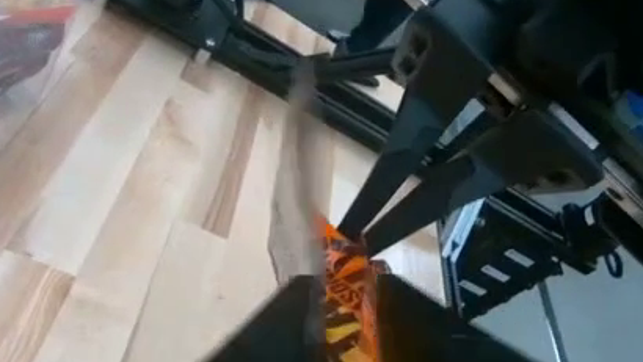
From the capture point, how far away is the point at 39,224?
31.4cm

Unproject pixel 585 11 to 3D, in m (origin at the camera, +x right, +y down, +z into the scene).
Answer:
(0.074, -0.047, 0.147)

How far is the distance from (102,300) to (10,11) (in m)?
0.173

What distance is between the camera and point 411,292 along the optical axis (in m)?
0.095

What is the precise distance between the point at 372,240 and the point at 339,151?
0.401 m

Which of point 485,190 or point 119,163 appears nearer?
point 485,190

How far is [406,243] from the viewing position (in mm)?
528

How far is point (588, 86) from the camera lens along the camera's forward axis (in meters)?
0.153

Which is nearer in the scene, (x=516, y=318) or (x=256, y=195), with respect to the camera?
(x=256, y=195)

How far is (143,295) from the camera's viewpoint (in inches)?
12.76

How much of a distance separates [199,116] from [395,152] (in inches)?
13.22

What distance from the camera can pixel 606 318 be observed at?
2.530 m

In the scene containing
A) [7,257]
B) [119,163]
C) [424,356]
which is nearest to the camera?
[424,356]

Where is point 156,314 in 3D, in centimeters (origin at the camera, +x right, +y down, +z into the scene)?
(-10.7, 8.6, 32.0)

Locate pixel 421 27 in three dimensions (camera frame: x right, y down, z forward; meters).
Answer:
(0.029, -0.045, 0.152)

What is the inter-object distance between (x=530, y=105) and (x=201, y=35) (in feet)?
1.363

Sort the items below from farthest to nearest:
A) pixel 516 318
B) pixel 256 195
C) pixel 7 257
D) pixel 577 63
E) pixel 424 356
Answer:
pixel 516 318, pixel 256 195, pixel 7 257, pixel 577 63, pixel 424 356

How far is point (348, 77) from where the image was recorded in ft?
1.786

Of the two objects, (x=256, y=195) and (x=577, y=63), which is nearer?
(x=577, y=63)

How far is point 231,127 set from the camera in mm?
484

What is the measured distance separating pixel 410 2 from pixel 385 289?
0.109m

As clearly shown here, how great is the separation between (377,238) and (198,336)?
20.7 centimetres

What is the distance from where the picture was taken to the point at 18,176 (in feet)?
1.071
